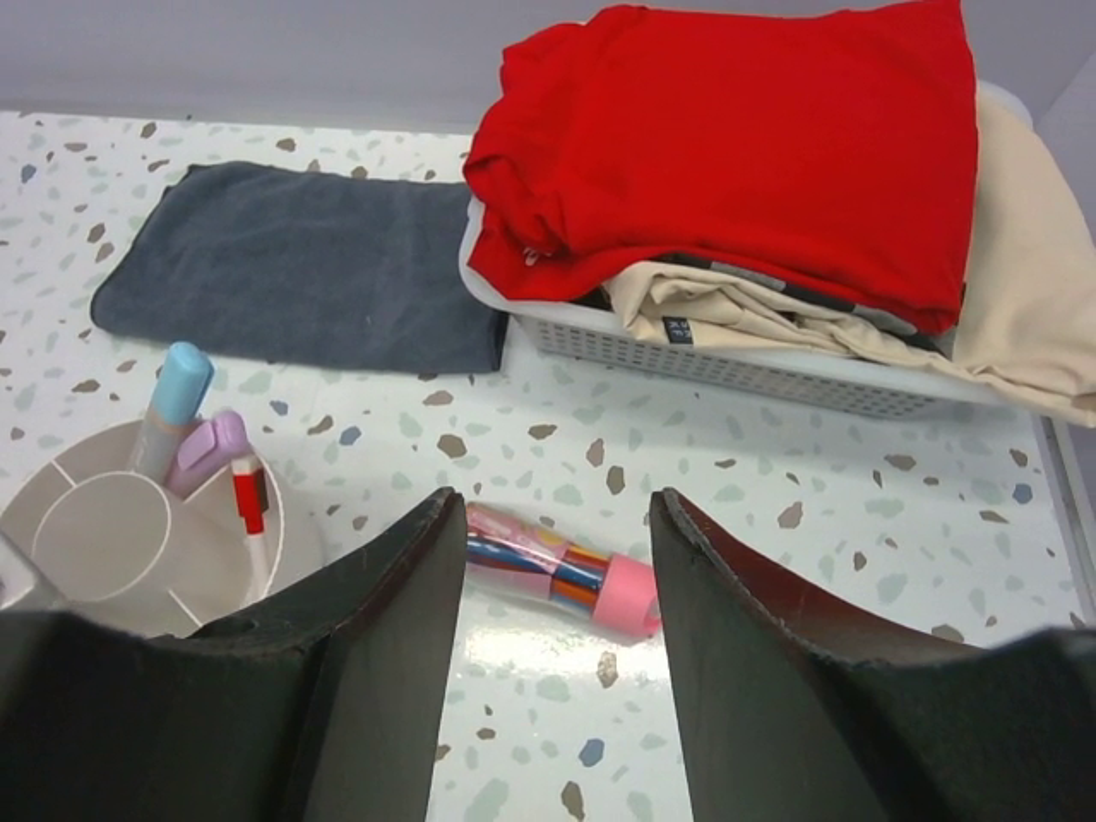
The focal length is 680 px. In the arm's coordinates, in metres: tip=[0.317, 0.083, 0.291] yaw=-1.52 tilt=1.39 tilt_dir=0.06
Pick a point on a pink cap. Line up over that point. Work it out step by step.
Pink cap: at (625, 608)
Going straight down, the gripper lands at: (566, 687)
Gap right in the image ≈ 0.033 m
Gap up in the image ≈ 0.035 m
Image right, in the arm's axes = (cos(yaw), sin(yaw)) = (cos(-1.52), sin(-1.52)) = (0.051, -0.999)
Image up, in the arm's axes = (-sin(yaw), cos(yaw)) = (0.999, 0.051)
Move = gap right × image right + gap up × image up = 0.033 × (0.051, -0.999) + 0.035 × (0.999, 0.051) = (0.037, -0.031) m
New position = tip + move = (0.317, 0.083) + (0.037, -0.031) = (0.354, 0.052) m
Length of the move = √(0.037² + (-0.031)²) = 0.048 m
Lined up to begin with (within 0.02 m)? 0.048 ≥ 0.02, so no
